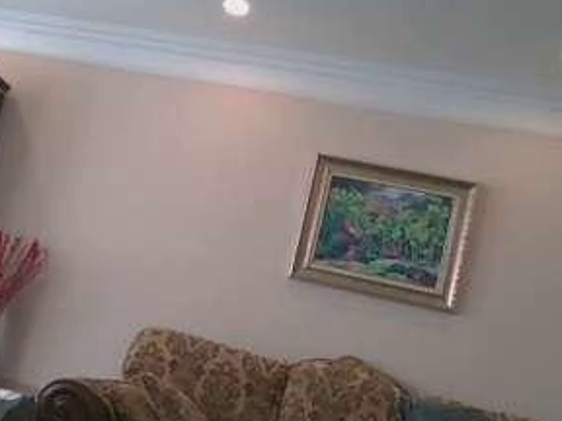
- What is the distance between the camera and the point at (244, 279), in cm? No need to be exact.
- 376 cm from the camera.
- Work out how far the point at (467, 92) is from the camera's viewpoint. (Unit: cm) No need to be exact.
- 389 cm from the camera.
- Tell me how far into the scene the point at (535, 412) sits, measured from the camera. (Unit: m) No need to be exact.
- The point at (535, 412) sits about 3.52 m away.
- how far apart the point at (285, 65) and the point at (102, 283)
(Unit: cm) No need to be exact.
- Approximately 147 cm.
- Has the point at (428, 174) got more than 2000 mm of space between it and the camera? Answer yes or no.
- yes
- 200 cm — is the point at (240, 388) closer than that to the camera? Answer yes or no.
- no
